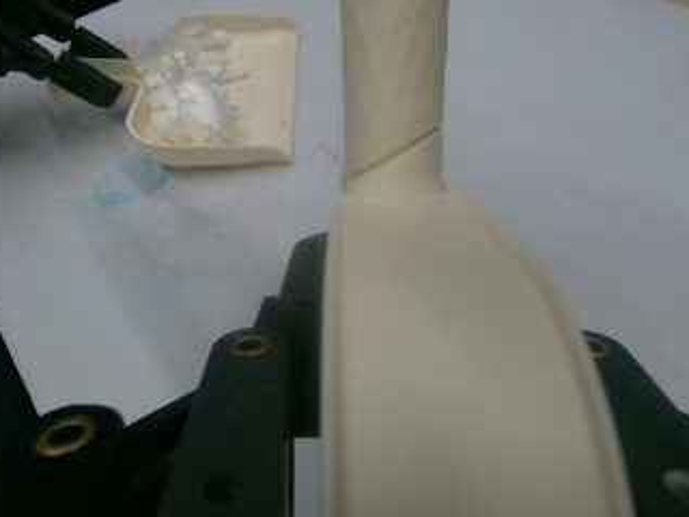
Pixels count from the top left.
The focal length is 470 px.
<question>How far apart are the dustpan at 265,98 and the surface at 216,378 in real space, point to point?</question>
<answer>317 mm</answer>
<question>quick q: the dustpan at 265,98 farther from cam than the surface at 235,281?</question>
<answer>Yes</answer>
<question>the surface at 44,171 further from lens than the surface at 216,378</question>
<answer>Yes</answer>
